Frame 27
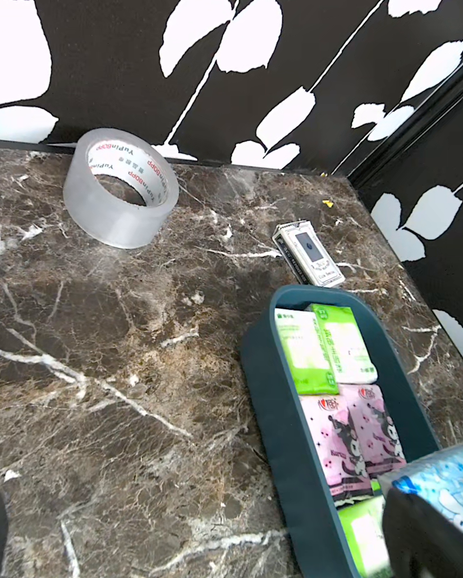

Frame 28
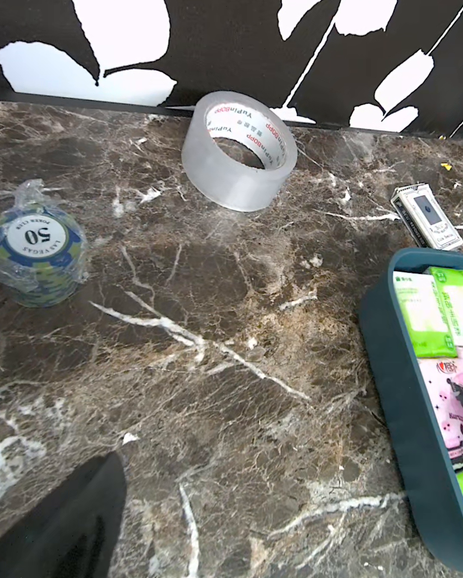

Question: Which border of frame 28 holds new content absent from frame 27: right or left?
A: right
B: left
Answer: B

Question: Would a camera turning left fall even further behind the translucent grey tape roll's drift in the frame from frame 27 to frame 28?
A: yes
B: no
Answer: A

